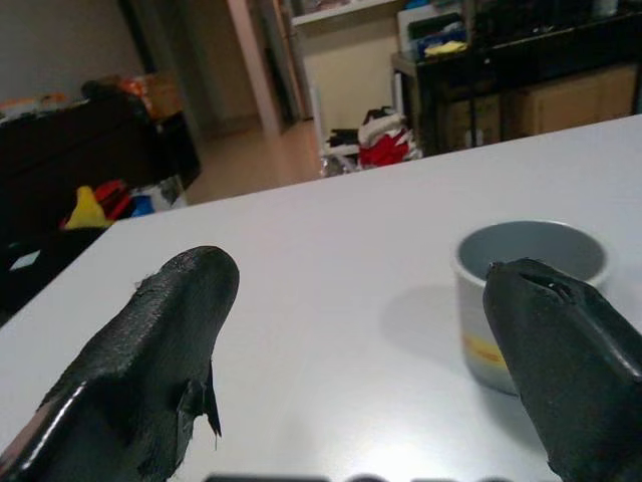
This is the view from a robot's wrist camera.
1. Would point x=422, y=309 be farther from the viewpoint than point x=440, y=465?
yes
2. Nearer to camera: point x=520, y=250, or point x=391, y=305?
point x=520, y=250
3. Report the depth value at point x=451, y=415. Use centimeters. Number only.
25
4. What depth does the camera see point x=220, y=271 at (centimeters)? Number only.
9
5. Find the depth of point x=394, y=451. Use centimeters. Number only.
24
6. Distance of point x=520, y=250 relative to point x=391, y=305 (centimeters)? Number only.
12
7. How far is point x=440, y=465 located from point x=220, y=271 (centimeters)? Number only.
20
